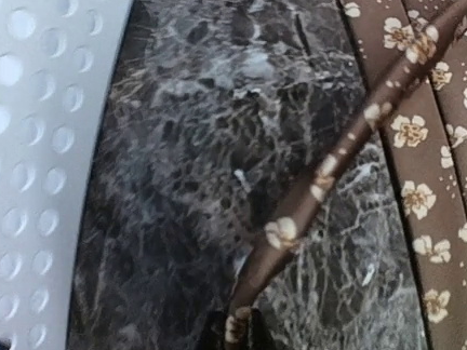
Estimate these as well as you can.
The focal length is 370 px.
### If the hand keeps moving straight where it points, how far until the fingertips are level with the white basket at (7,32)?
1.2 in

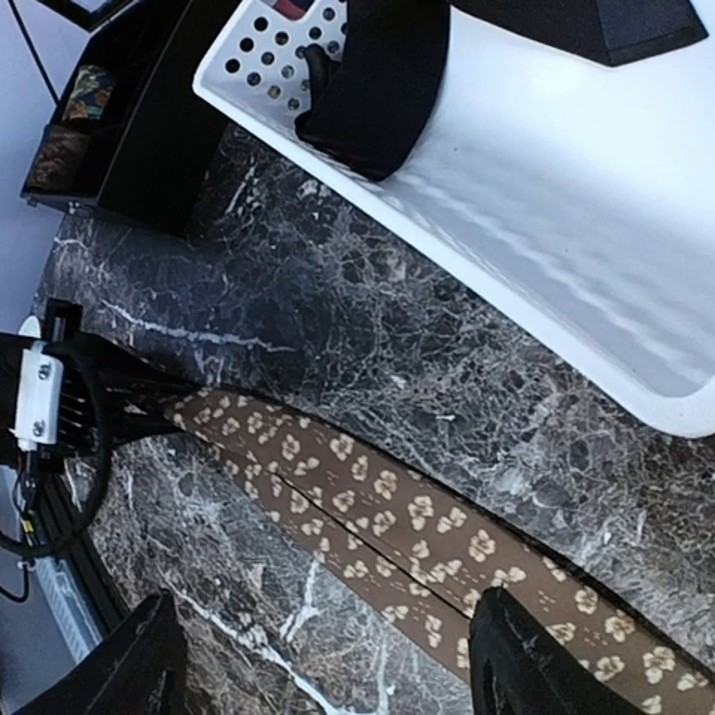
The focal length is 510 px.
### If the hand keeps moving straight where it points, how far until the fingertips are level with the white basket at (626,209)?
4.5 in

